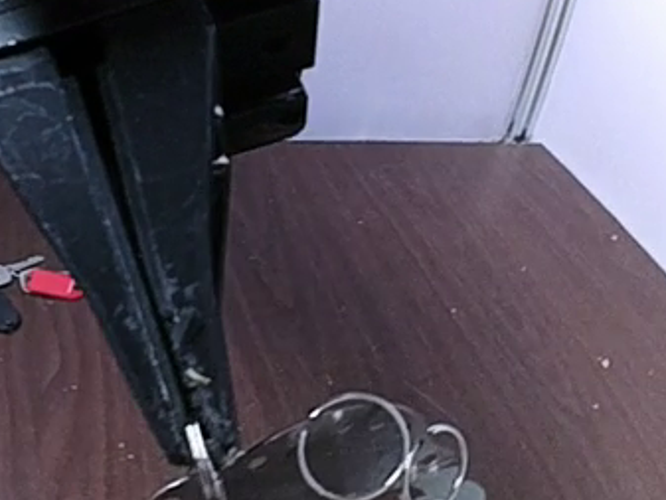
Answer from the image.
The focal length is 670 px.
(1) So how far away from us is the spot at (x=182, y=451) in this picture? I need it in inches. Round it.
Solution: 4
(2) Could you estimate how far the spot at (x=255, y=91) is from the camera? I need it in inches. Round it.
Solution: 6
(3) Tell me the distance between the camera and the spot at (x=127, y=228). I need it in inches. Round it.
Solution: 4
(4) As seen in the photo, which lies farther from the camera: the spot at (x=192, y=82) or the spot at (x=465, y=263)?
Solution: spot at (x=465, y=263)
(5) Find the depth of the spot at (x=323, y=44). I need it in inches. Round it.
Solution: 29
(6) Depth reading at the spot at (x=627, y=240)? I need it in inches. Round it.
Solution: 28
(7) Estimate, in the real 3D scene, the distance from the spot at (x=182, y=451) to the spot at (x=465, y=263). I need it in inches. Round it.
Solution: 20
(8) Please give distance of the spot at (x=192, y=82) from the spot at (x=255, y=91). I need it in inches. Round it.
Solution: 2
